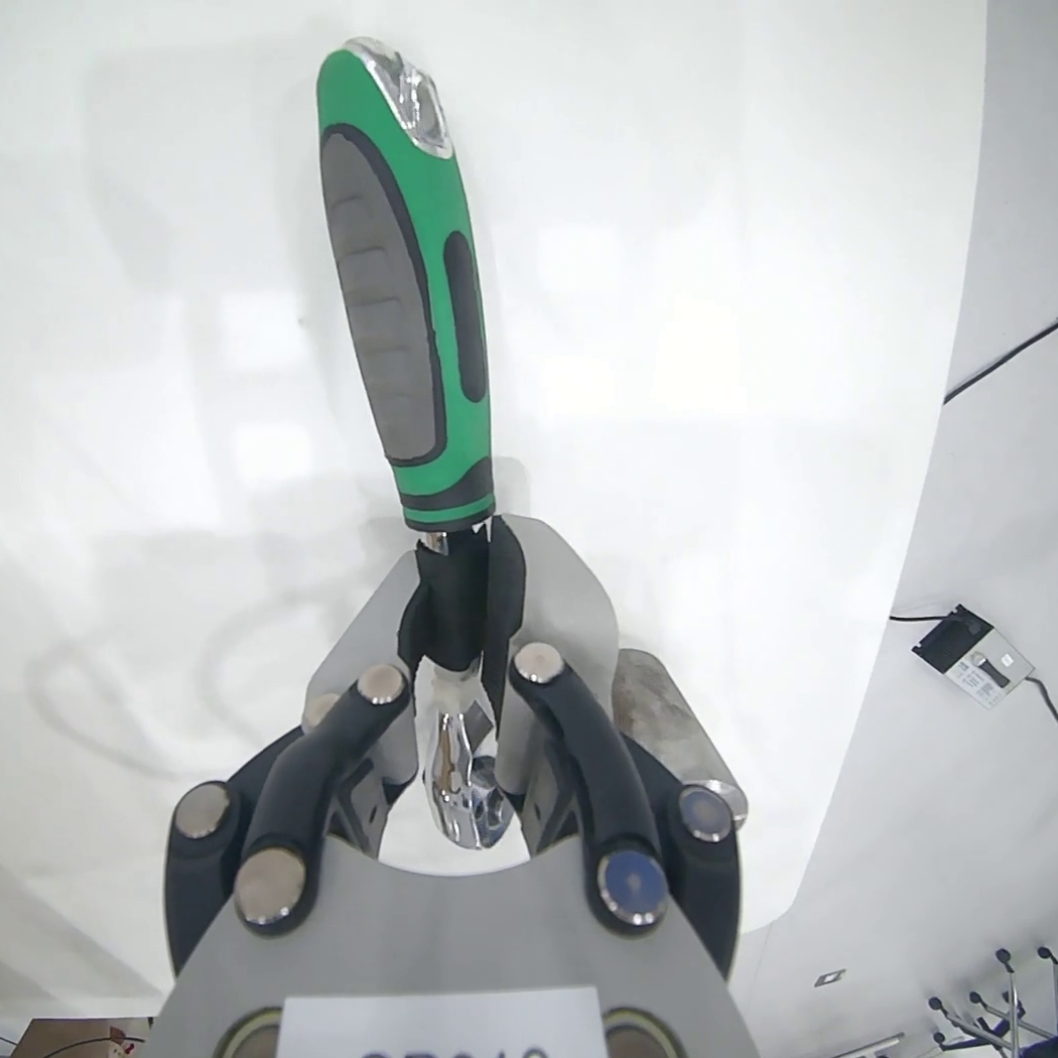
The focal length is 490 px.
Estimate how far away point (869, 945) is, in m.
1.551
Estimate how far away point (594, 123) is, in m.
0.097
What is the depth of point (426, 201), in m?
0.082
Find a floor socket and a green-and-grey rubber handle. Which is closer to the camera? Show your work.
Floor socket: at (972, 662), depth ≈ 89.8 cm
Green-and-grey rubber handle: at (404, 302), depth ≈ 8.7 cm
Compare the depths: 8.7 < 89.8
Answer: green-and-grey rubber handle
